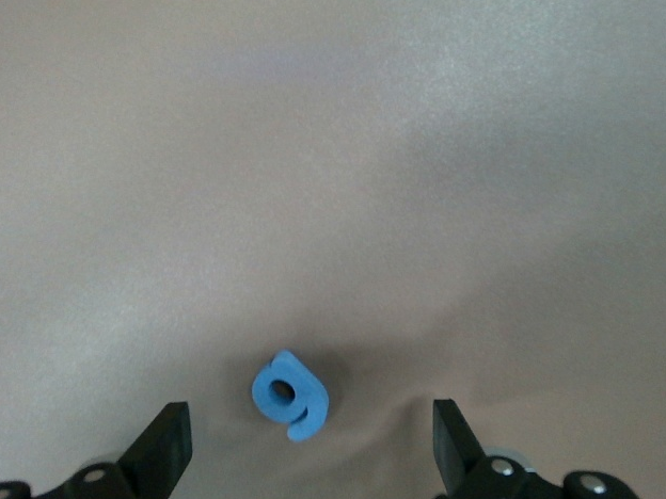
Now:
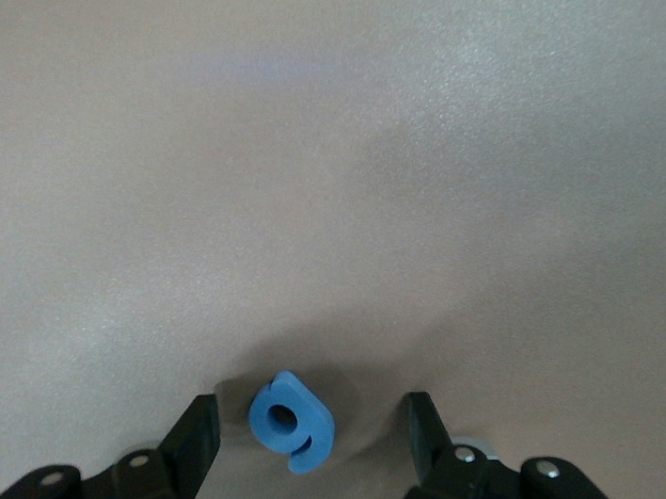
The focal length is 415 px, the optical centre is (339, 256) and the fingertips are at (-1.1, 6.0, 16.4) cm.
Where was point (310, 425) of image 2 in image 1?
[306, 398]
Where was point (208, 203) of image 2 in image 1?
[215, 201]
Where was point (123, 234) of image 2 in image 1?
[138, 228]
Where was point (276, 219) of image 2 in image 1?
[276, 214]
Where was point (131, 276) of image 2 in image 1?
[147, 266]
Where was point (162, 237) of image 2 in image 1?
[174, 231]
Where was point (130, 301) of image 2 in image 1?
[146, 288]
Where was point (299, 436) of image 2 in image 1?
[296, 407]
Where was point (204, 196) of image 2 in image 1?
[211, 195]
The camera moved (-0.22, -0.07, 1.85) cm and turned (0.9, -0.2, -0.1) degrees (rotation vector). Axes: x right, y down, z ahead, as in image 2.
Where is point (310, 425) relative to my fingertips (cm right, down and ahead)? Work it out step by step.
Same point in image 1: (306, 398)
Lens distortion: small
Corrected for the turn = (306, 398) rotated by (-0.9, 0.2, 0.1) degrees = (307, 405)
Parallax in y = 405 − 425 = -20 px
Pixels from centre = 405 − 256 = 149 px
Depth = (focal length × move down − pixels from centre × move ahead) ÷ parallax = (415 × (-0.07) − 149 × 1.85) ÷ (-20) = (-29.05 − 275.65) ÷ (-20) = -304.7 ÷ (-20) = 15.2 cm
Right of the camera = (x − centre x) × depth ÷ focal length = (310 − 339) × 15.2 ÷ 415 = -1.1 cm
Down from the camera = (y − centre y) × depth ÷ focal length = (425 − 256) × 15.2 ÷ 415 = 6.2 cm
Offset = (right, down, depth) − fingertips = (-1.1, 6.2, 15.2) − (-1.1, 6.0, 16.4) = (0.0, 0.2, -1.2) cm
Between the fingers? yes
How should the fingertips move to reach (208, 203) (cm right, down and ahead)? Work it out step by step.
Same point in image 1: (215, 201)
Lens distortion: small
Corrected for the turn = (215, 201) rotated by (-0.9, 0.2, 0.1) degrees = (217, 207)
Parallax in x = 217 − 208 = 9 px, too small to triangulate
Estimated depth ≈ 15.0 cm
Right of the camera = (x − centre x) × depth ÷ focal length = (208 − 339) × 15.0 ÷ 415 = -4.7 cm
Down from the camera = (y − centre y) × depth ÷ focal length = (203 − 256) × 15.0 ÷ 415 = -1.9 cm
Offset = (right, down, depth) − fingertips = (-4.7, -1.9, 15.0) − (-1.1, 6.0, 16.4) = (-3.6, -7.9, -1.4) cm
Between the fingers? no
